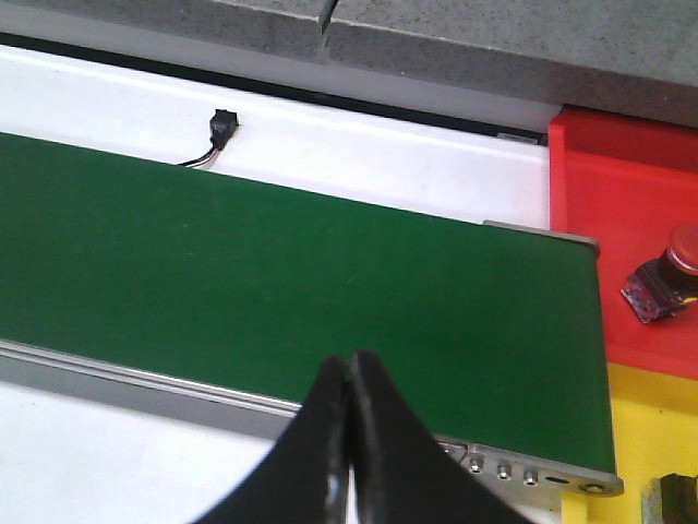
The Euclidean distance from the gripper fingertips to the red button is 33.3 centimetres.
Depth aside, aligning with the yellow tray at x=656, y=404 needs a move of 20.5 centimetres right and 15.5 centimetres down.
